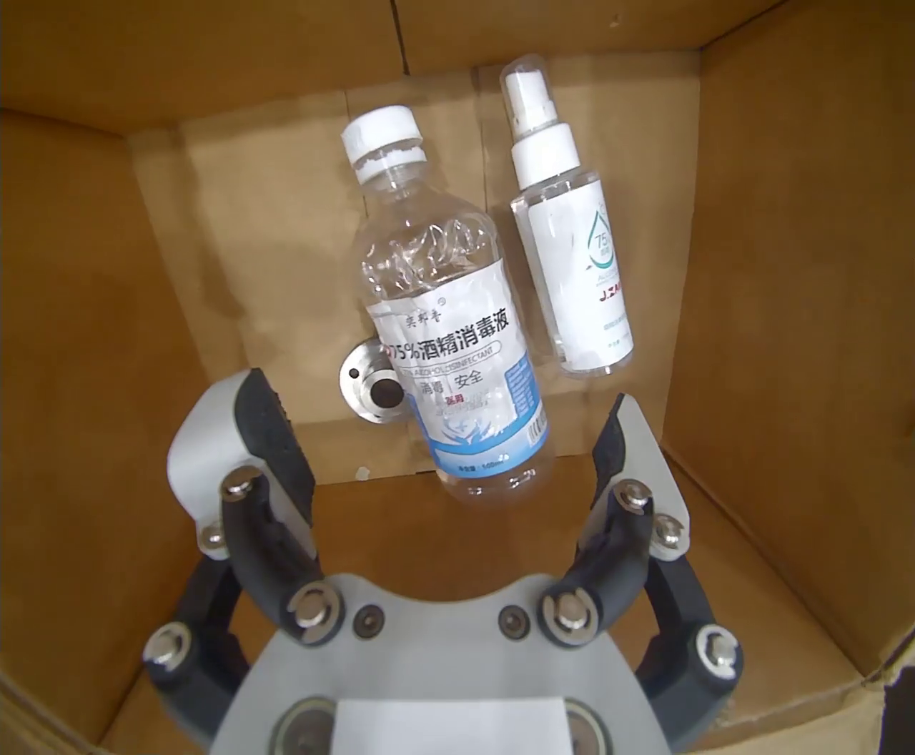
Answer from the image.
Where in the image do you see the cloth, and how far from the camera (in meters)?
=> I'd need a view that shows the cloth, and this one doesn't.
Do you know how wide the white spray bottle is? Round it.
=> 0.04 m
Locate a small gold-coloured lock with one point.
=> I don't see the small gold-coloured lock anywhere in the frame.
